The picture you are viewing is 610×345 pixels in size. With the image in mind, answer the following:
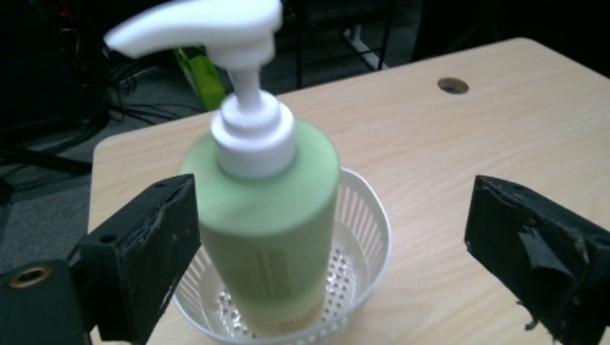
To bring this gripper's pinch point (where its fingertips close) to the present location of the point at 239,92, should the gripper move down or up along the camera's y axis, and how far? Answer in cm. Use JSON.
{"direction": "up", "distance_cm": 3.7}

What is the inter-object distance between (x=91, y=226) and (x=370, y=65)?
1537 mm

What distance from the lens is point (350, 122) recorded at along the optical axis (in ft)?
1.49

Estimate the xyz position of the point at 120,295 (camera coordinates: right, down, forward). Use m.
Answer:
(-0.036, 0.024, 0.061)

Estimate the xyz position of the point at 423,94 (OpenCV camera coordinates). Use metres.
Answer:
(0.189, -0.125, 0.496)

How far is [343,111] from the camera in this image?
0.47 m

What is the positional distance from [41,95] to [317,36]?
1390mm

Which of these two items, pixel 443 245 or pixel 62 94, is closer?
pixel 443 245

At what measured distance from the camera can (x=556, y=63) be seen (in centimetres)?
55.3

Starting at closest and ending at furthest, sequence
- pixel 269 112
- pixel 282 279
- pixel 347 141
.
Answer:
pixel 269 112 < pixel 282 279 < pixel 347 141

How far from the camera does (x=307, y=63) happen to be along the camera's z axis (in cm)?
162.6

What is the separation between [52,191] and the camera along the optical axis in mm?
1171

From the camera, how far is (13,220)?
1091 mm

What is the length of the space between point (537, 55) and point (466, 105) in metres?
0.24

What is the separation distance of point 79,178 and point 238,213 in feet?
4.51

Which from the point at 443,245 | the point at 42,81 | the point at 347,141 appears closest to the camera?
the point at 443,245

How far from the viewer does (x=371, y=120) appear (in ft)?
1.50

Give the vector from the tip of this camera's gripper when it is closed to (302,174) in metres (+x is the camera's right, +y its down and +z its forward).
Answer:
(-0.011, -0.006, 0.028)

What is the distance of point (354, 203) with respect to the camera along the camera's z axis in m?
0.27

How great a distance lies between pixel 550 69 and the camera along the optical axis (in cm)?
53.9

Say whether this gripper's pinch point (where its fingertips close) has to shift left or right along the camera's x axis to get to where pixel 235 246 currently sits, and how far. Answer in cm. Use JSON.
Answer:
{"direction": "left", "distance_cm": 4.0}

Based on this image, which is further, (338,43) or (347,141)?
(338,43)

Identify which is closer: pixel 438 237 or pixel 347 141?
pixel 438 237

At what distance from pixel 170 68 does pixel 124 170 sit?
1.52m

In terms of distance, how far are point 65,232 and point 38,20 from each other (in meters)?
0.74

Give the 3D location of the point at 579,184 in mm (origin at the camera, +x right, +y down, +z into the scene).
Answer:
(330, 15, 373)

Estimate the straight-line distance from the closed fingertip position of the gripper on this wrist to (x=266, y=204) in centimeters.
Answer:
3.2
